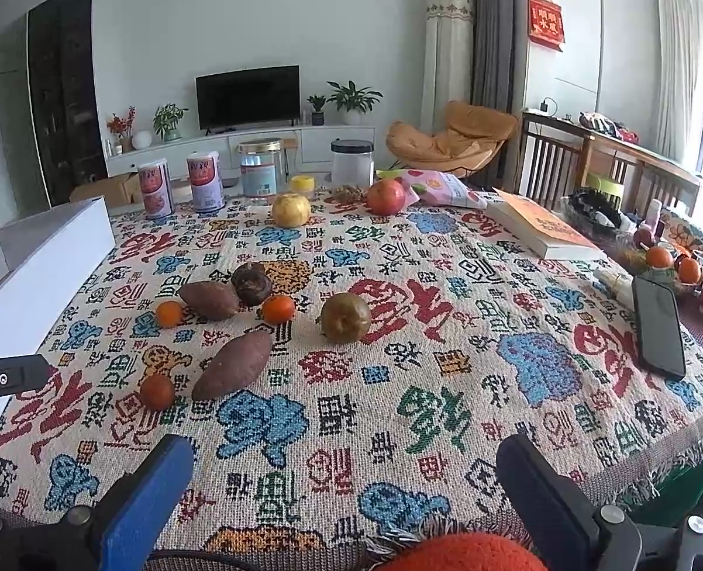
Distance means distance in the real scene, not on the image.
(1) How far from the point at (538, 318) is the point at (73, 191)?
Solution: around 3394 mm
(2) What's the depth of the point at (137, 319) in this frame?
Solution: around 372 mm
(3) Depth reading at the point at (565, 138)?
Solution: around 1910 mm
(4) Find which of the point at (538, 318) and the point at (73, 191) lies farther from the camera.
Solution: the point at (73, 191)
(5) For my depth test, please say which of the point at (258, 356) and the point at (121, 131) is the farther object.
Solution: the point at (121, 131)
(6) depth from camera for the point at (361, 527)
Solution: around 188 mm
